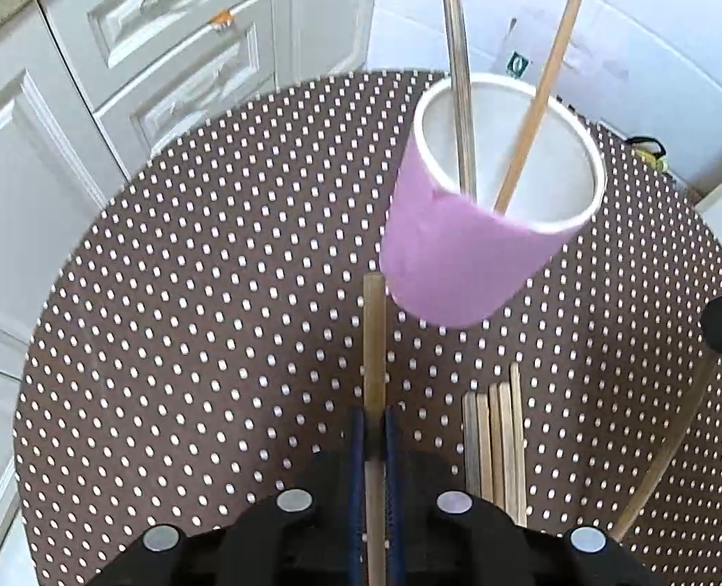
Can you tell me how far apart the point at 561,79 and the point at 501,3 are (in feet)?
0.84

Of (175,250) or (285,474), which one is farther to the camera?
(175,250)

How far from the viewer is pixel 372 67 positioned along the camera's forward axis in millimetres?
1175

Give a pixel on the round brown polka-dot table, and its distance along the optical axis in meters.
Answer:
(197,335), 0.217 meters

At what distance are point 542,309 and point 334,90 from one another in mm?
212

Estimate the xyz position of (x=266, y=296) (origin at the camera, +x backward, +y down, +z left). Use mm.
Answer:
(-229, 2, 51)

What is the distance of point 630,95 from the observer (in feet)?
2.54

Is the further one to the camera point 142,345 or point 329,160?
point 329,160

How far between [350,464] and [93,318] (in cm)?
20.1

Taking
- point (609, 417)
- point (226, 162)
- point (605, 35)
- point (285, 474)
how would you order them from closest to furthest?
1. point (285, 474)
2. point (609, 417)
3. point (226, 162)
4. point (605, 35)

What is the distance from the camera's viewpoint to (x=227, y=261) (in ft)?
0.77

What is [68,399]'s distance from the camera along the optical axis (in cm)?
19.6

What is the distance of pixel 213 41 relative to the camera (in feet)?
1.99

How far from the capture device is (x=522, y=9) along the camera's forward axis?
76.9cm

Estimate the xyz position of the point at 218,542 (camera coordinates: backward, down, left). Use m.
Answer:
(-0.067, 0.046, 0.027)

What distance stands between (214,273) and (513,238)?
0.16m

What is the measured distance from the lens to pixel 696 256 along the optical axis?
268 millimetres

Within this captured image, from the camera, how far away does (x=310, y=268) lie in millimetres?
237
